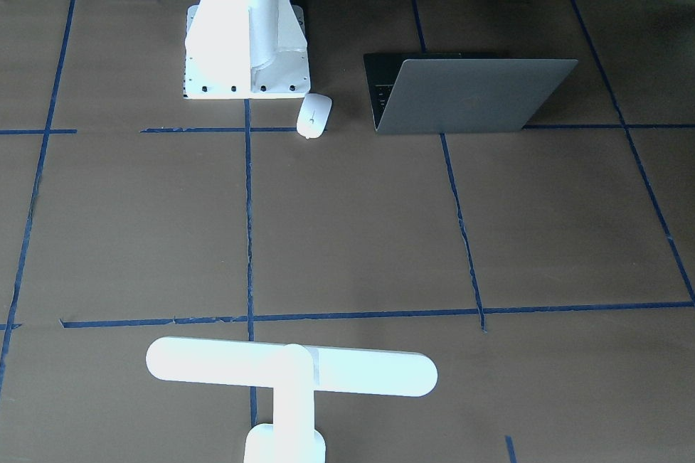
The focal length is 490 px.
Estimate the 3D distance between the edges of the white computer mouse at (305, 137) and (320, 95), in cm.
10.6
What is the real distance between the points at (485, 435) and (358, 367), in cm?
43.0
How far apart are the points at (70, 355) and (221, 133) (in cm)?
50.5
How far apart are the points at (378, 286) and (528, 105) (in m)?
0.456
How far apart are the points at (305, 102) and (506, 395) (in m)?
0.668
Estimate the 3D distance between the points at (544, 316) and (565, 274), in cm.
9.9
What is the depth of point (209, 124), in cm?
100.4
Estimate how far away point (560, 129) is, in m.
1.031
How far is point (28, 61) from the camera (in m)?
1.048
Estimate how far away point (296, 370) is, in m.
0.460
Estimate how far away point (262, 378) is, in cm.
46.5
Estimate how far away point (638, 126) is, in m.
1.050
